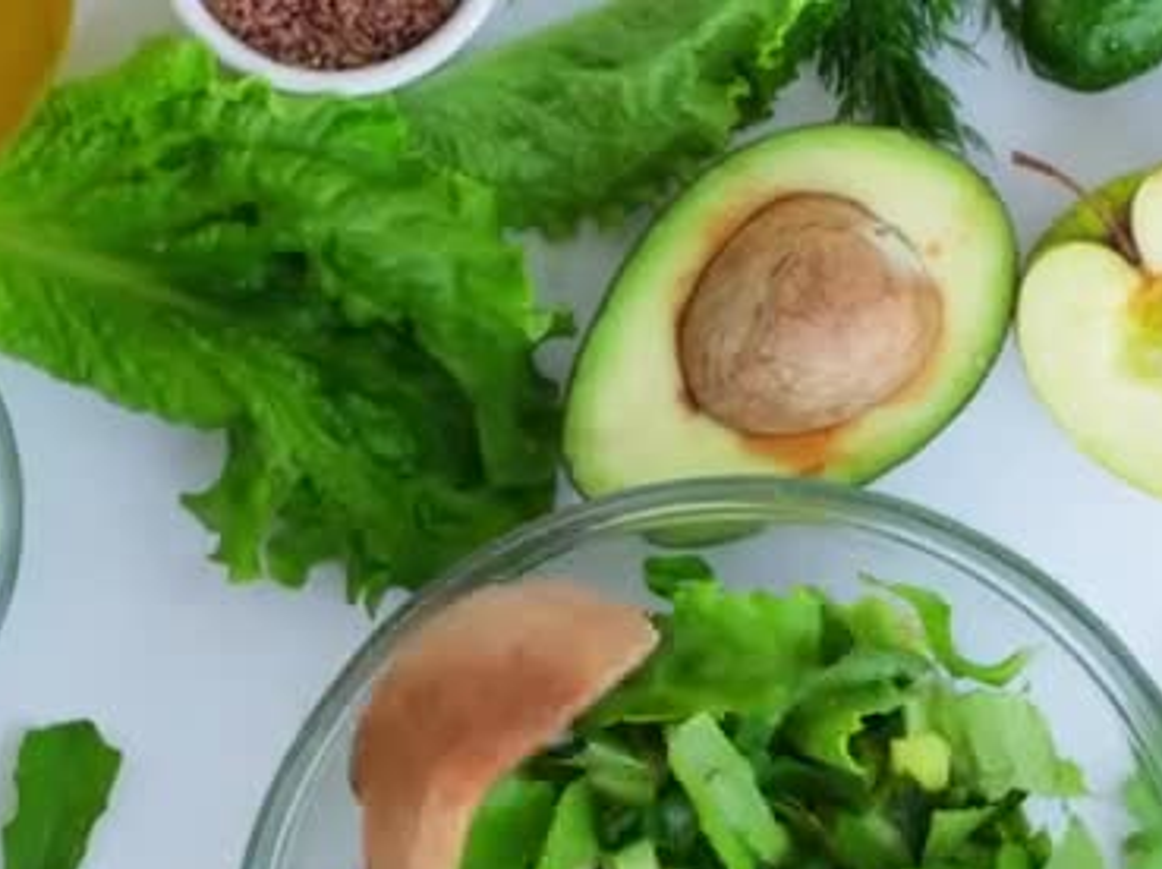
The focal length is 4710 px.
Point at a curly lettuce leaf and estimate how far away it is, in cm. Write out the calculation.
Pixel: (272, 313)
Endpoints: (26, 136), (549, 502)
Span in the image = √((549 − 26)² + (502 − 136)²) = 638 px
Actual span ≈ 13.3 cm
Distance = focal length × actual span / span in the image = 4710 × 13.3 / 638 = 98.2 cm
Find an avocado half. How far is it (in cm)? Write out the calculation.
Pixel: (798, 316)
Endpoints: (565, 442), (1002, 206)
Span in the image = √((1002 − 565)² + (442 − 206)²) = 497 px
Actual span ≈ 10.2 cm
Distance = focal length × actual span / span in the image = 4710 × 10.2 / 497 = 96.7 cm
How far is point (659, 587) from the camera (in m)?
0.970
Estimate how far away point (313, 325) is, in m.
0.986
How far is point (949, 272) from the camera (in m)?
0.970
